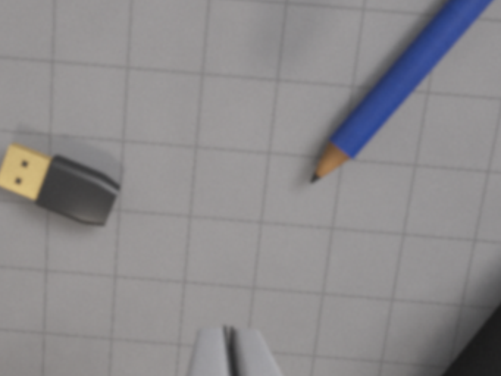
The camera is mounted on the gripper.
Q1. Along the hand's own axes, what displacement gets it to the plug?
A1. Left 0.043 metres, up 0.016 metres and forward 0.050 metres.

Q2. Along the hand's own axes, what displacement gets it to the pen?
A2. Right 0.055 metres, up 0.056 metres and forward 0.049 metres.

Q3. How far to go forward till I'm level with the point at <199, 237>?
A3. Around 0.056 metres.

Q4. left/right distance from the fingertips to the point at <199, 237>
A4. Left 0.005 metres.

